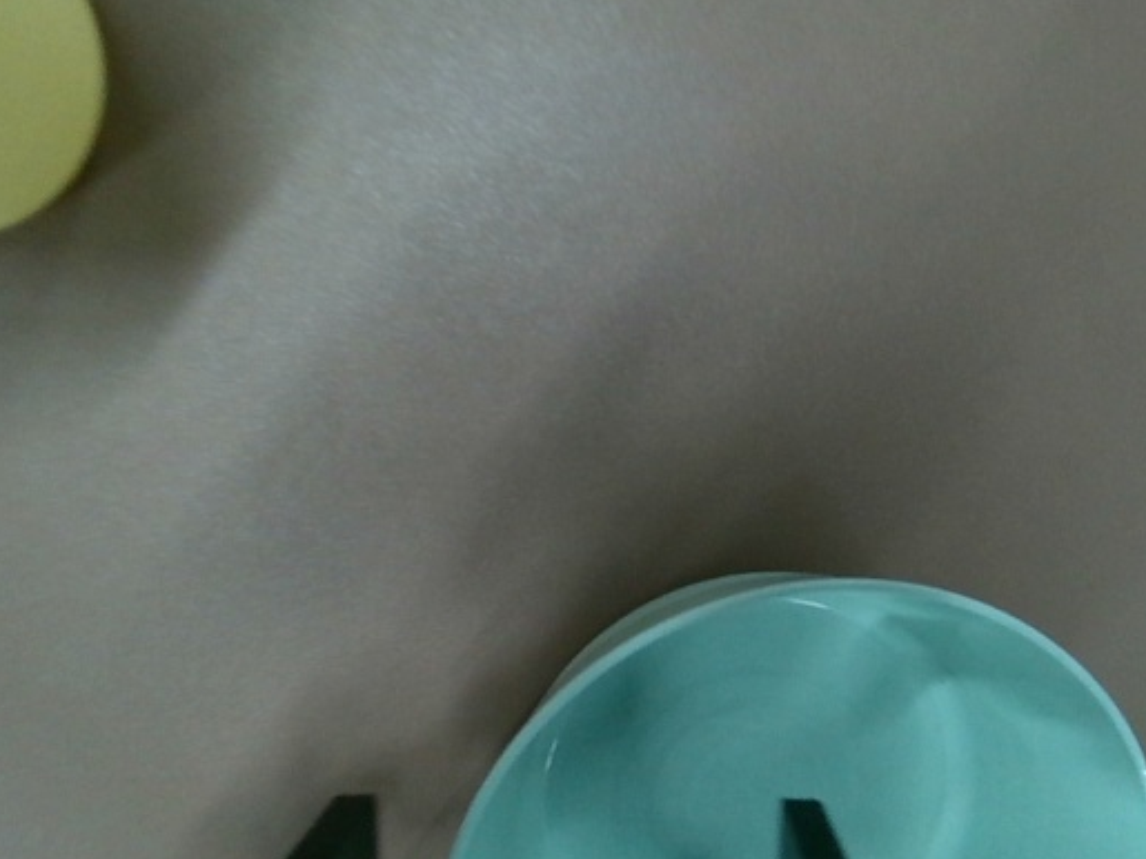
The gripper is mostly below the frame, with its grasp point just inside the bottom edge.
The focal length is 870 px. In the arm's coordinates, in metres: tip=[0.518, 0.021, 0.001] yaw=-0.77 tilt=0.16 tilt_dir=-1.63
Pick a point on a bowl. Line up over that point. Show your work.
Bowl: at (851, 719)
Where the gripper would land: (578, 805)
Error right in the image: about 0.057 m
Error up in the image: about 0.013 m
Image right, in the arm's axes = (cos(yaw), sin(yaw)) = (cos(-0.77), sin(-0.77)) = (0.718, -0.696)
Image up, in the arm's axes = (-sin(yaw), cos(yaw)) = (0.696, 0.718)
Move = error right * image right + error up * image up = 0.057 * (0.718, -0.696) + 0.013 * (0.696, 0.718) = (0.050, -0.030) m
New position = tip + move = (0.518, 0.021) + (0.050, -0.030) = (0.568, -0.009) m
Distance to move = sqrt(0.050^2 + (-0.030)^2) = 0.058 m
Lined up before moving (within 0.02 m)? 0.058 >= 0.02, so no
